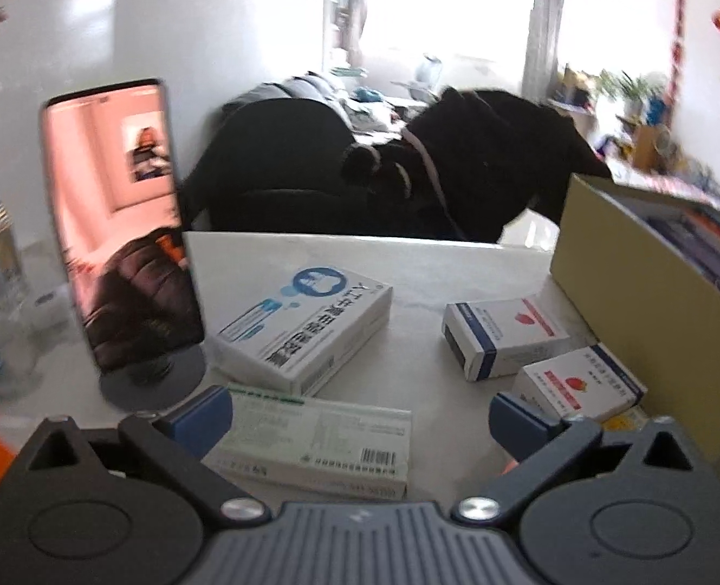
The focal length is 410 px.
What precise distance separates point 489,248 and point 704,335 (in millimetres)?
295

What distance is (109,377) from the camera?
10.08 inches

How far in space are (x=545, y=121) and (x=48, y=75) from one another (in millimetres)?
1072

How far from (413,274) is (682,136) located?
10.979ft

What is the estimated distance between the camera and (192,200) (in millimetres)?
926

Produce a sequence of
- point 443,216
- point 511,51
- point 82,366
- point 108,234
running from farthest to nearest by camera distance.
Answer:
point 511,51, point 443,216, point 82,366, point 108,234

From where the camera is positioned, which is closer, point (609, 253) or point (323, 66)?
point (609, 253)

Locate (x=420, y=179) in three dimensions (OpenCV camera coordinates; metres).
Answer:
(0.134, -0.254, 0.874)

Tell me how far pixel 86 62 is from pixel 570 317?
796 mm

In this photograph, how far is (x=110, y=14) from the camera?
50.3 cm

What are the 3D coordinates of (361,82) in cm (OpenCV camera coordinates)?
(1.6, -222.7, 388.7)

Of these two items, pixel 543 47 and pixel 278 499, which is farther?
pixel 543 47

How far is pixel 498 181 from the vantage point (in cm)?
89.1

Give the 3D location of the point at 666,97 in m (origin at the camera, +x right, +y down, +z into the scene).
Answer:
(2.513, -1.620, 2.312)

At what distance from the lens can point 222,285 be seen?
37.1 cm

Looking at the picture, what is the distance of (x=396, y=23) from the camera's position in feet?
12.128

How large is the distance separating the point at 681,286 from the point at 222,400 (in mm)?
276

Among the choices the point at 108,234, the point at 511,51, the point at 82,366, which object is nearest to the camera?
the point at 108,234

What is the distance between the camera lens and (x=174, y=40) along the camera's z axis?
2.537 feet

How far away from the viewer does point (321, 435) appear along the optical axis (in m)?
0.209

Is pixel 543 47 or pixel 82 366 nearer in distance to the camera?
pixel 82 366

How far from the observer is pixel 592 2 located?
2962 millimetres

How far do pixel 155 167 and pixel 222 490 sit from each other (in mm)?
197
